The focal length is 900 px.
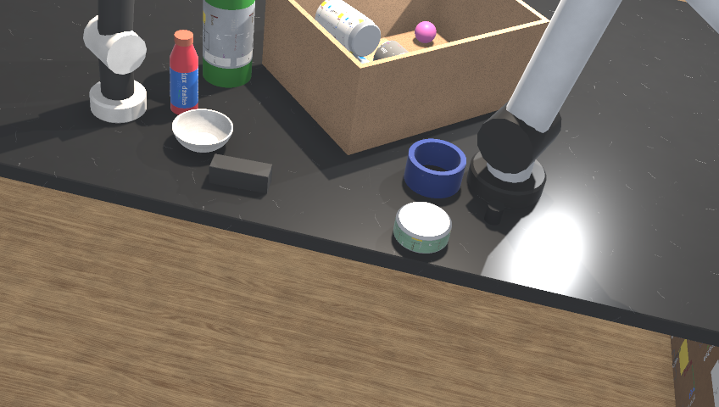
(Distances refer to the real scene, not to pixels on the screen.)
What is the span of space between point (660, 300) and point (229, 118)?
29.69 inches

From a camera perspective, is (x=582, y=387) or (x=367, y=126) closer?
(x=367, y=126)

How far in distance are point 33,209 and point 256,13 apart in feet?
3.47

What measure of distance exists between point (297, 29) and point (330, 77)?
11.6 cm

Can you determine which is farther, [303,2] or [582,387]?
[582,387]

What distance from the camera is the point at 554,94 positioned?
1.31 m

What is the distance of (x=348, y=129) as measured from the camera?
4.822 feet

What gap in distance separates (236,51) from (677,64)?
922 mm

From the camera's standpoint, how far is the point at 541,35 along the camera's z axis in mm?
1585

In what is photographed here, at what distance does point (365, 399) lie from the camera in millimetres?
2146

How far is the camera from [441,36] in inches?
71.77

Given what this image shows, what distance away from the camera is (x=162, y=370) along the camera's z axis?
2139 millimetres

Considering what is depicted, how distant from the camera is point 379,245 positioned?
1.34 meters

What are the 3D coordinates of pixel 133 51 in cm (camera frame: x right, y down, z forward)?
(-35.6, -24.0, 141.9)

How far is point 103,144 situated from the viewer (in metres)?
1.44

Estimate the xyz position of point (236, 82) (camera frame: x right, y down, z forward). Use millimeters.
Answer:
(-219, -215, 1599)

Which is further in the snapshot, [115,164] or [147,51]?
[147,51]

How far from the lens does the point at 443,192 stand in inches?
56.35

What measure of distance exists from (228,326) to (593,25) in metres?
1.34

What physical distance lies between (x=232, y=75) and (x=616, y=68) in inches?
30.75

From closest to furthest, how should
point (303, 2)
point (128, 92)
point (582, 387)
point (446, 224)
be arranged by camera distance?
point (446, 224) → point (128, 92) → point (303, 2) → point (582, 387)

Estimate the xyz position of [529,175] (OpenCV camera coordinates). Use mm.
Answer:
(273, -46, 1444)

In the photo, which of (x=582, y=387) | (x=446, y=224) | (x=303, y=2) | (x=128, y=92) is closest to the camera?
(x=446, y=224)
